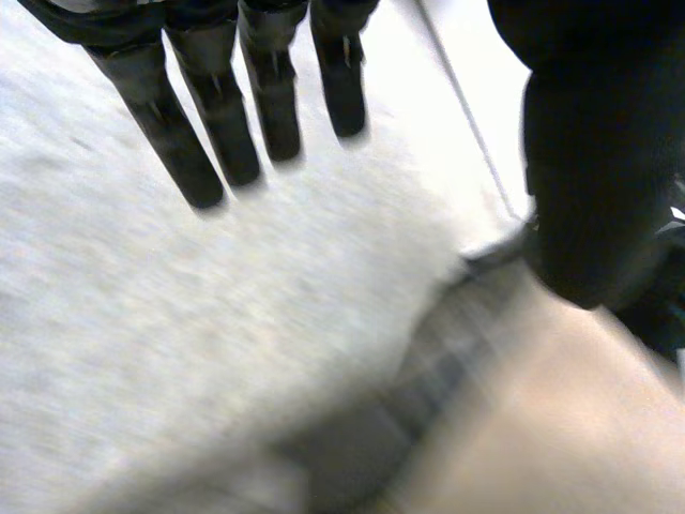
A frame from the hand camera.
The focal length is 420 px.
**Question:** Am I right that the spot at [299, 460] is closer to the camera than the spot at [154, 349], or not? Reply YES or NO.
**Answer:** NO

